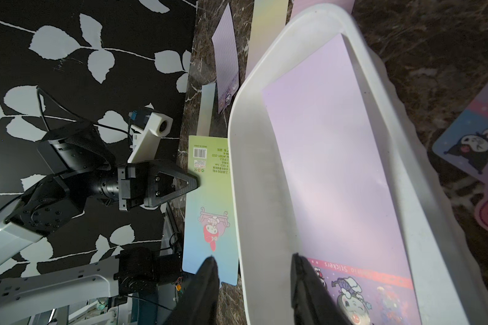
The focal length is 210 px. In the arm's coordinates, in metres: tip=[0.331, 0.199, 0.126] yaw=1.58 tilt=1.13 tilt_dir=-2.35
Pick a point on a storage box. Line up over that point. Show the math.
Storage box: at (257, 196)
Where the gripper would land: (376, 240)
Error right in the image ≈ -0.095 m
Error up in the image ≈ 0.031 m
Image right, in the arm's axes = (cos(yaw), sin(yaw)) = (cos(1.58), sin(1.58)) = (-0.009, 1.000)
Image up, in the arm's axes = (-sin(yaw), cos(yaw)) = (-1.000, -0.009)
Move = error right × image right + error up × image up = -0.095 × (-0.009, 1.000) + 0.031 × (-1.000, -0.009) = (-0.030, -0.095) m
Goal = tip + move = (0.331, 0.199) + (-0.030, -0.095) = (0.301, 0.104) m
Length of the move = √((-0.030)² + (-0.095)²) = 0.100 m
Lined up to begin with (within 0.02 m)? 0.100 ≥ 0.02, so no
